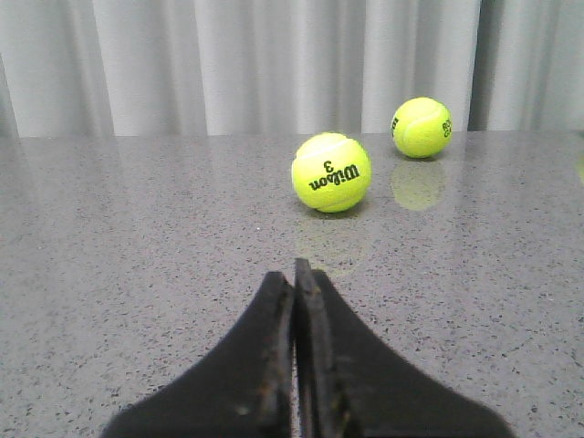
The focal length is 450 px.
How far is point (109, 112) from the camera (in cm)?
72.3
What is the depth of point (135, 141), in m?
0.70
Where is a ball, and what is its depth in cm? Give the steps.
Position in the image: (331, 166)
Edge pixels: (331, 132), (331, 212)
Apparent span = 212 - 132 = 80 px
Physical span ≈ 6.9 cm
Depth = focal length * physical span / apparent span = 450 * 6.9 / 80 = 38.8 cm
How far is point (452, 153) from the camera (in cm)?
55.5
